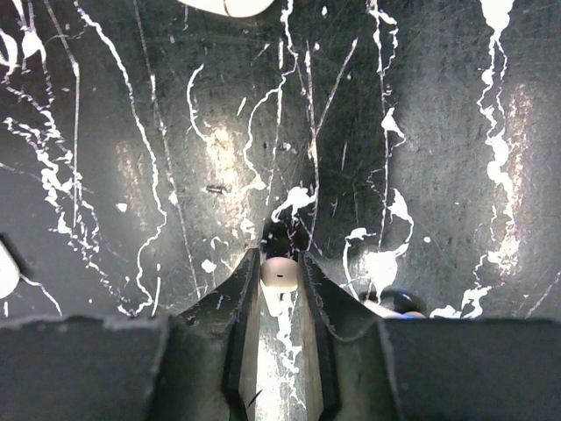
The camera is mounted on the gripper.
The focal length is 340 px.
The spot at (241, 400) lies at roughly 0.090m from the camera.
The distance from the spot at (402, 155) to the spot at (348, 86) is 0.033m.
From the viewpoint of this photo, the spot at (27, 51) is 0.139m away.
The nearer to the camera, of the spot at (169, 300) and the spot at (348, 86), is the spot at (348, 86).
